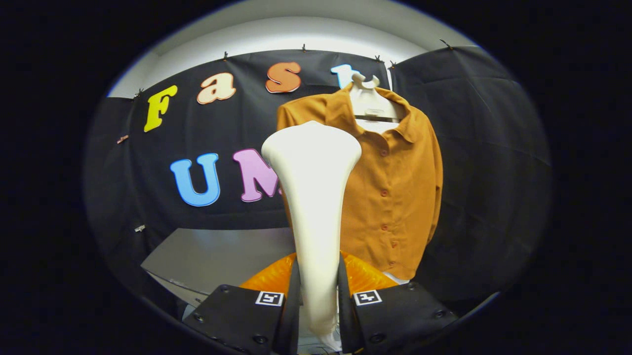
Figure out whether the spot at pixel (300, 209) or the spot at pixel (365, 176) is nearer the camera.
The spot at pixel (300, 209)
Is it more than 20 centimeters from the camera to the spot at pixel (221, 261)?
Yes
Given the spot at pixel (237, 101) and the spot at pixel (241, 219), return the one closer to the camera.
The spot at pixel (237, 101)
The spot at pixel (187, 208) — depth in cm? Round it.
73 centimeters
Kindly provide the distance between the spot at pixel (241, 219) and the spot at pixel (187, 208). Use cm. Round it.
37 centimeters
